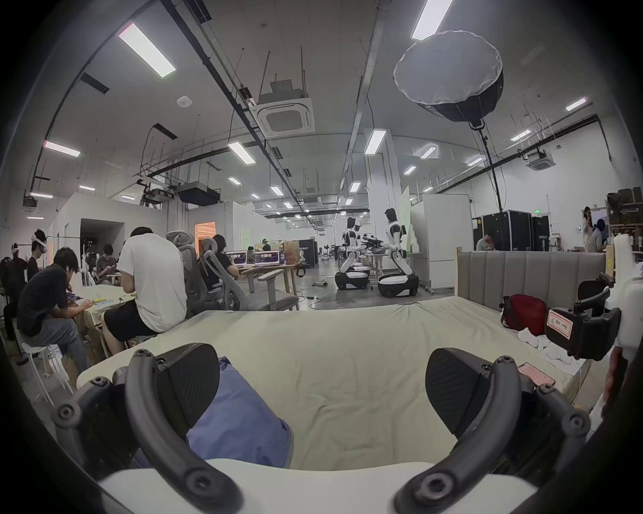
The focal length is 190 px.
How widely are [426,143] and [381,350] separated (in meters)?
8.031

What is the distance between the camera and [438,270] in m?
3.004

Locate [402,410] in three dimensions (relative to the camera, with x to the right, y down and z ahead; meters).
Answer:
(0.209, 0.395, 0.360)

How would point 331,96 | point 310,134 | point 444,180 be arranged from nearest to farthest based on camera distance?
point 331,96
point 310,134
point 444,180

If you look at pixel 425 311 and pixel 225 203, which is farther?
pixel 225 203

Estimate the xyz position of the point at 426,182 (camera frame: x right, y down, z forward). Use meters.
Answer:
(4.558, -3.261, 7.116)

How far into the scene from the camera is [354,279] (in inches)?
153.63

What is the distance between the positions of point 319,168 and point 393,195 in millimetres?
3584

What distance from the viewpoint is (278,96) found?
2357 mm

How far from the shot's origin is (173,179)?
5.560 m

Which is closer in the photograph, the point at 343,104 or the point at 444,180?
the point at 343,104

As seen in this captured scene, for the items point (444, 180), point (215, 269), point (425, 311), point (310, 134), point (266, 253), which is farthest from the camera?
point (444, 180)

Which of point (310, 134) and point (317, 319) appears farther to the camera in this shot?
point (310, 134)

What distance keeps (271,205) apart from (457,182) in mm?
8514

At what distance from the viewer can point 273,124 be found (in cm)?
287.2

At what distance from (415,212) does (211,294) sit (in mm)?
3795

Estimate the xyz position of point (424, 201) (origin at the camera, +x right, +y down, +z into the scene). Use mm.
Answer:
(1833, -1007, 3004)

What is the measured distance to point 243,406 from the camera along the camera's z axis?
15.12 inches

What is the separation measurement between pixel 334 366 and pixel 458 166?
9.334m

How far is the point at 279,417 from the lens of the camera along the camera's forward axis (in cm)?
36.7

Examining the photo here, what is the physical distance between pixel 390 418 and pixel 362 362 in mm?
283

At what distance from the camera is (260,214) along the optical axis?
8471 mm

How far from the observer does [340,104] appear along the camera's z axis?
13.694ft
